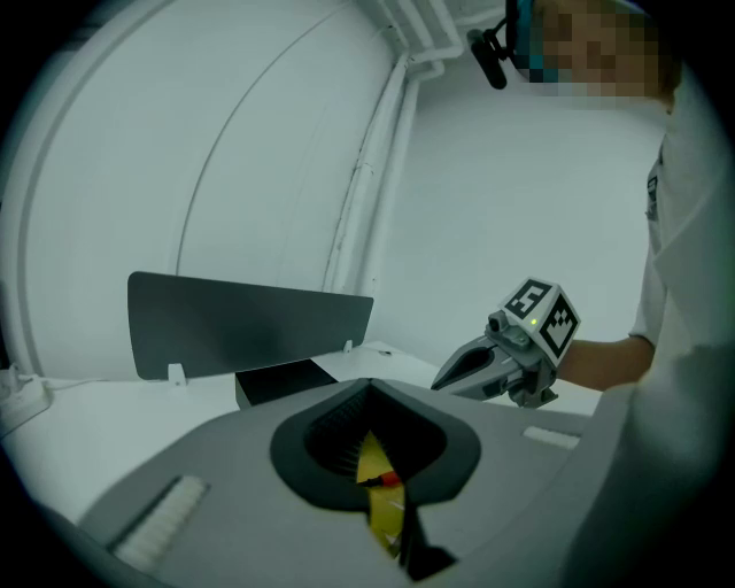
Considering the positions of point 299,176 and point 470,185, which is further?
point 470,185

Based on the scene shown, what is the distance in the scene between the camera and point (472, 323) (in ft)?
2.45

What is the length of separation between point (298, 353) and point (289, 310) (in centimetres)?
16.1

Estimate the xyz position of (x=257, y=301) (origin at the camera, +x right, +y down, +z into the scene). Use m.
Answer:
(-0.276, 0.022, 0.392)

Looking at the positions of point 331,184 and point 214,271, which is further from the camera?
point 331,184

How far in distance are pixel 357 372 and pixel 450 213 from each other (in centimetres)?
87.9

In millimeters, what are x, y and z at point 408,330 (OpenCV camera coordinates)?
(215, 200, 901)

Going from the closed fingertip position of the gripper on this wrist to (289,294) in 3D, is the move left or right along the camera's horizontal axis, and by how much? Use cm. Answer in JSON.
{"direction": "left", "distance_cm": 22.6}

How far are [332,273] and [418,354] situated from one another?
23.65 inches

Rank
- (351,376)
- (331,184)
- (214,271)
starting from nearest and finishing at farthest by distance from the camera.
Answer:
(214,271) → (351,376) → (331,184)

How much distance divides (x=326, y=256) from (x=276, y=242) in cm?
22.3

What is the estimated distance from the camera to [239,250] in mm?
430

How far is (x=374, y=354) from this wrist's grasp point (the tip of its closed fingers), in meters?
0.72

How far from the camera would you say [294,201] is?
526mm

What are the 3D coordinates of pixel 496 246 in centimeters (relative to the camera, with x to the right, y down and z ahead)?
(61.5, -22.3, 70.4)

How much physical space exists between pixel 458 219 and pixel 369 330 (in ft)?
2.59

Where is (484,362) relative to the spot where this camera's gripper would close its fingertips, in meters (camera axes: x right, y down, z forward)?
(0.146, 0.039, 0.086)

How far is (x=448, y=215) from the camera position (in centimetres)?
81.9

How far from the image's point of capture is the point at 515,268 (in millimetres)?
659

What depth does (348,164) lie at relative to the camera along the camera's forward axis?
65.3 cm

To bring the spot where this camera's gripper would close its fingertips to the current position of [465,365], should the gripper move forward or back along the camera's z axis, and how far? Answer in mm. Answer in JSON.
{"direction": "forward", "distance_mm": 105}

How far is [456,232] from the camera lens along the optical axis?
0.80 metres

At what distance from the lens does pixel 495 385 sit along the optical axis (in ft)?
0.48

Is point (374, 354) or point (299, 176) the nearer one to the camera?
point (299, 176)

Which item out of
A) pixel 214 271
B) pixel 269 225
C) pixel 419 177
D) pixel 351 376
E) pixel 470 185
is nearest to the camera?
pixel 214 271

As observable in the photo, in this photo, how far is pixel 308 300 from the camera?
0.52 meters

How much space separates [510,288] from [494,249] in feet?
0.66
